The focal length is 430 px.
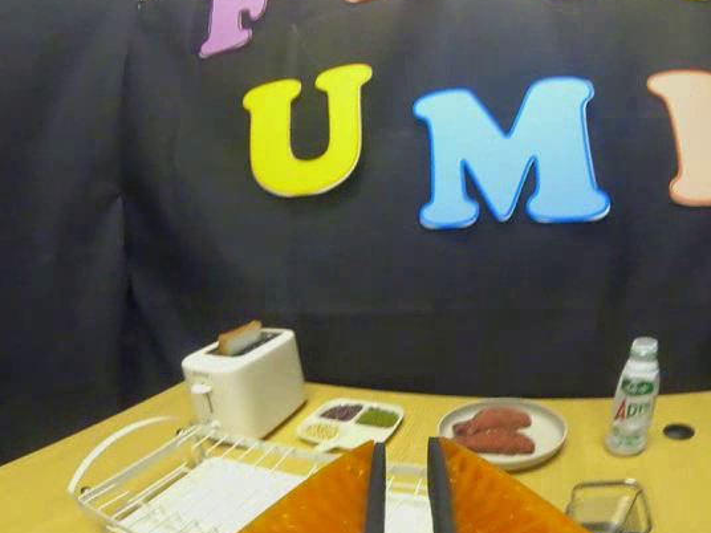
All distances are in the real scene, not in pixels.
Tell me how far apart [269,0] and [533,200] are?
35.07 inches

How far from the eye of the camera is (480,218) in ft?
2.536

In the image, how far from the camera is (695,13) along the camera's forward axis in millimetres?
554

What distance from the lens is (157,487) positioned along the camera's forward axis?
1.636 feet

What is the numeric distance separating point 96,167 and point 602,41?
4.172 ft

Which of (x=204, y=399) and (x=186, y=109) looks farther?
(x=186, y=109)

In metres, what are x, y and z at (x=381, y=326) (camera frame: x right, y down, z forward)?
(0.049, 0.136, 0.848)

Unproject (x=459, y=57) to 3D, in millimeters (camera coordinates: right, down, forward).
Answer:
(198, -488, 769)

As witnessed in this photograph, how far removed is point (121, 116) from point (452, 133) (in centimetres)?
97.6

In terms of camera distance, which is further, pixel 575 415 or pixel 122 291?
pixel 122 291

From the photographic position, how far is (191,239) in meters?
1.007

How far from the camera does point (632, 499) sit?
370 millimetres

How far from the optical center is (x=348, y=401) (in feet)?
2.542

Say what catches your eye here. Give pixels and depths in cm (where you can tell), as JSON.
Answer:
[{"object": "clear glass container", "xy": [608, 505]}, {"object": "white wire dish rack", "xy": [181, 480]}, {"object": "white toaster", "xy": [244, 383], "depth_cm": 63.0}, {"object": "divided tray", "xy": [350, 422], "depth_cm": 68.8}, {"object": "small bottle", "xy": [634, 397], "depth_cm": 45.8}]

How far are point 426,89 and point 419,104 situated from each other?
39 millimetres

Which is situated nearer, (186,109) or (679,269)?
(679,269)

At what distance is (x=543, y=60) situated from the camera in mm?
707

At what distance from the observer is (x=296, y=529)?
0.087 metres
